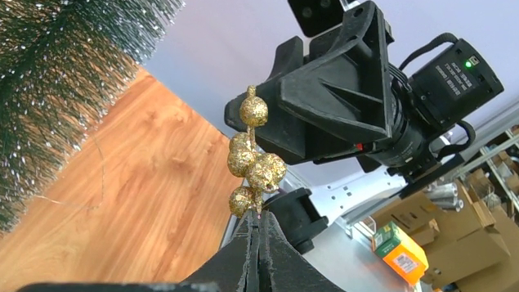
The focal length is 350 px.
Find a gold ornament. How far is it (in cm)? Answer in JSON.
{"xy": [253, 105], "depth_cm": 15.9}
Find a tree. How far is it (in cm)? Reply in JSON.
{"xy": [29, 47], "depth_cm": 20.2}
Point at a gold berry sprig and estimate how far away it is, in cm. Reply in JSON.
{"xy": [261, 167], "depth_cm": 14.6}
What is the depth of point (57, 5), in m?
0.195
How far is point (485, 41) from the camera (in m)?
0.605
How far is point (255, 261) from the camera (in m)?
0.093
